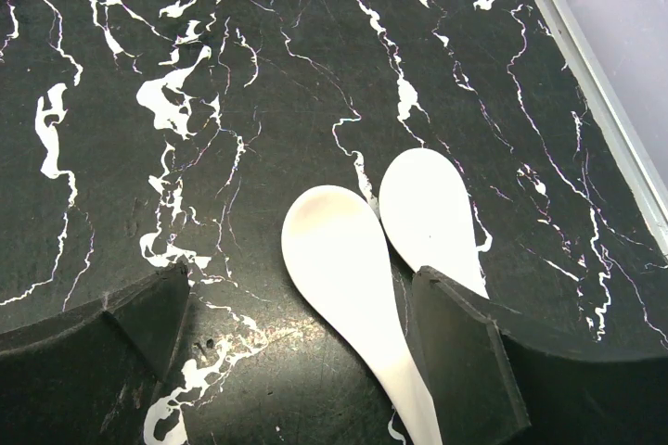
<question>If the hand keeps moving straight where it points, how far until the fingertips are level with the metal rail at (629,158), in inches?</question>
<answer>3.5 inches</answer>
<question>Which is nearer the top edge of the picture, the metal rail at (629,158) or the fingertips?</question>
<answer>the metal rail at (629,158)</answer>
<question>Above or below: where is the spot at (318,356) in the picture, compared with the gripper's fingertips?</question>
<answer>below</answer>
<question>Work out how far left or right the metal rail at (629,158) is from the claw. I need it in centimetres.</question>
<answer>18.5 centimetres right</answer>
